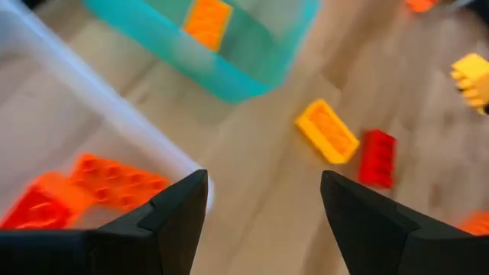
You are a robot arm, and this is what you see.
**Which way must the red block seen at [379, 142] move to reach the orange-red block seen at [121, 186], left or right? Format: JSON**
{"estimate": "left"}

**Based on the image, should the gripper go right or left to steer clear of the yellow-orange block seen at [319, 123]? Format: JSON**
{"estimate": "left"}

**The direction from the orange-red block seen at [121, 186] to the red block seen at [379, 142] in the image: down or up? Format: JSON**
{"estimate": "up"}

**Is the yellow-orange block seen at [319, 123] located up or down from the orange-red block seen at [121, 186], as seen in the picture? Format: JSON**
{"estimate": "up"}

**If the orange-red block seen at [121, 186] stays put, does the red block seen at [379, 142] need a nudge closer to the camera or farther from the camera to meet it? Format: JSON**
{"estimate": "closer"}

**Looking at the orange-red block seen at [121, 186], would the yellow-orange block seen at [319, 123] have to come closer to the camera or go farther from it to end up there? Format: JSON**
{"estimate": "closer"}

